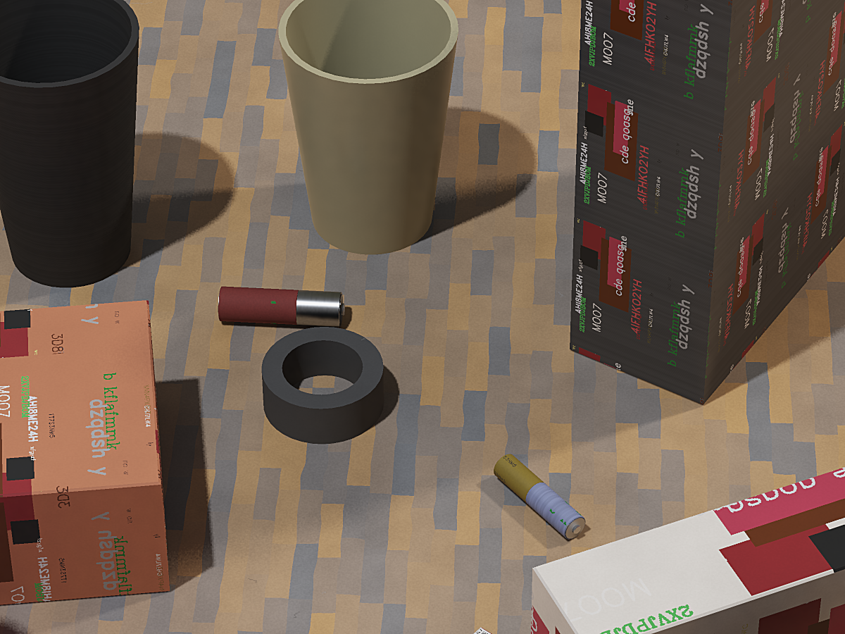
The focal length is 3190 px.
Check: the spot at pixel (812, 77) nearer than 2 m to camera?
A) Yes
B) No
A) Yes
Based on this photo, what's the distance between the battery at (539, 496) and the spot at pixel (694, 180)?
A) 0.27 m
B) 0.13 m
B) 0.13 m
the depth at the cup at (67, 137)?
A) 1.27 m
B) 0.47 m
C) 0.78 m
A) 1.27 m
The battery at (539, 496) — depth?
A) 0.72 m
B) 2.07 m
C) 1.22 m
C) 1.22 m
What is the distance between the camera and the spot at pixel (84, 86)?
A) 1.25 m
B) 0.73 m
A) 1.25 m
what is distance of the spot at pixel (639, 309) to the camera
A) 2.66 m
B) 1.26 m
B) 1.26 m
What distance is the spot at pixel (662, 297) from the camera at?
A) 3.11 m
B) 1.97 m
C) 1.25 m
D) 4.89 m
C) 1.25 m
